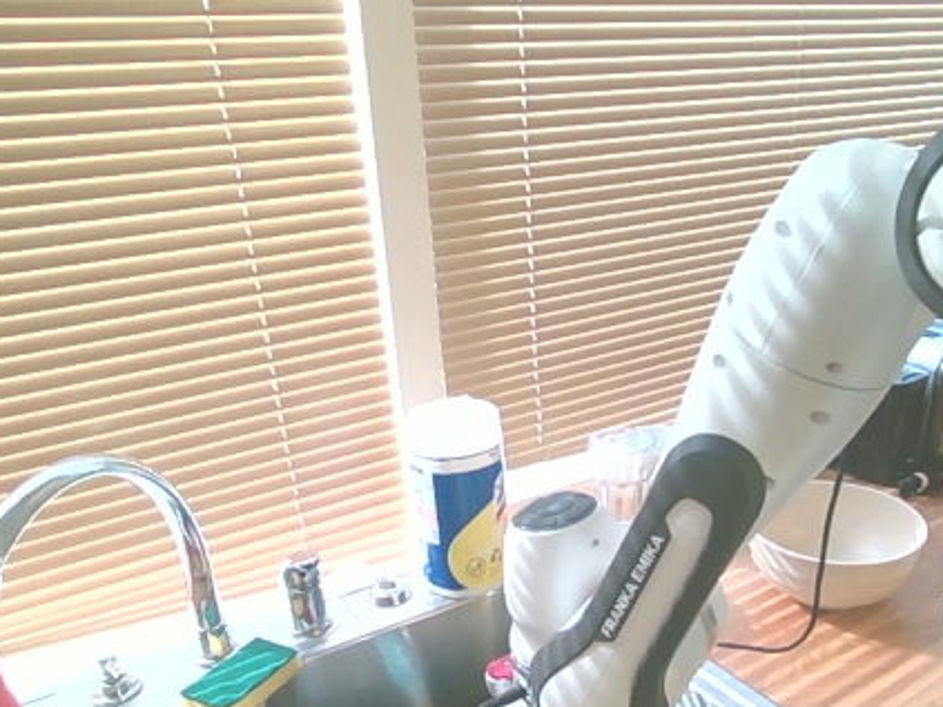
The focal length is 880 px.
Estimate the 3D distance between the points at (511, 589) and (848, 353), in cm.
32.9
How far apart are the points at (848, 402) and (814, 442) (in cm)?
2.8
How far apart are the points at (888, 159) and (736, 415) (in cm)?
15.1
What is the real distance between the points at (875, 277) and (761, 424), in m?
0.10
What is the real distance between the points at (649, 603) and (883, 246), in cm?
24.0
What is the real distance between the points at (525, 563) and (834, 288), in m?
0.32
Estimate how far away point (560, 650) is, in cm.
58.5
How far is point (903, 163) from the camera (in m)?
0.44
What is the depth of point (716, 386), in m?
0.51
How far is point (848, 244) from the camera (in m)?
0.44
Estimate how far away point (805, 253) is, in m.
0.46
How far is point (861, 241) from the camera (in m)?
0.44
